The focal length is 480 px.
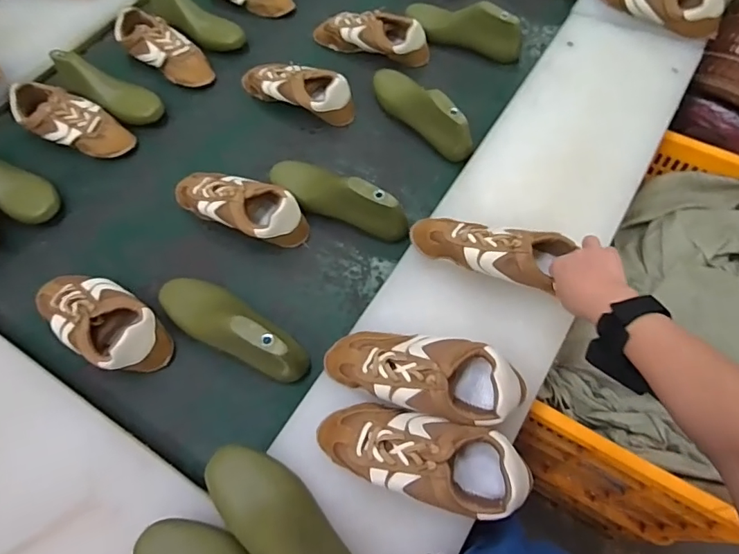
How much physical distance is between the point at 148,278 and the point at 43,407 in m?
0.222

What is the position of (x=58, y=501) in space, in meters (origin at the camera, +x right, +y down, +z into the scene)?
(-0.361, 0.262, 0.586)

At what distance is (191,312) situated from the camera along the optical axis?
0.688 metres

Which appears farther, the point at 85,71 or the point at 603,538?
the point at 603,538

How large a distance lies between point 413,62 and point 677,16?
0.463 m

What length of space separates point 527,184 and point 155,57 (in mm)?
754

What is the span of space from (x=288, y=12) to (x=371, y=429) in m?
0.909

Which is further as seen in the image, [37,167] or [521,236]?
[37,167]

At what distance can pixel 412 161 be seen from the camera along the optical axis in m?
0.818

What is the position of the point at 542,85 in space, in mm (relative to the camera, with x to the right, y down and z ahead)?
(299, -329, 818)

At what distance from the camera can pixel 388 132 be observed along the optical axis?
2.801 feet

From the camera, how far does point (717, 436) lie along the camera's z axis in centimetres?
33.4

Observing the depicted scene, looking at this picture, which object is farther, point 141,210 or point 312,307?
point 141,210

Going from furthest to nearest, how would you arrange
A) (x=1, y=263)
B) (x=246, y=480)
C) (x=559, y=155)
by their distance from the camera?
(x=1, y=263) → (x=559, y=155) → (x=246, y=480)

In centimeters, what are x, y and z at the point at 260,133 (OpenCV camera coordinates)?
(-19.6, -26.0, 89.0)

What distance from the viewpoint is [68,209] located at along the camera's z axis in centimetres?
85.2

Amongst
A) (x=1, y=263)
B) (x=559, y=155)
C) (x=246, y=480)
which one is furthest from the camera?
(x=1, y=263)

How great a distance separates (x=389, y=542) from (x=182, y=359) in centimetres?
37.7

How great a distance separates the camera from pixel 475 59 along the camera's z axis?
93.5 cm

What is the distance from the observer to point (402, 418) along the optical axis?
21.69 inches

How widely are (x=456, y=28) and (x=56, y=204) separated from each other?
30.35 inches

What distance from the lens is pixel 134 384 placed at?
26.87 inches

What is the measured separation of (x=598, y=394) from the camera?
747mm
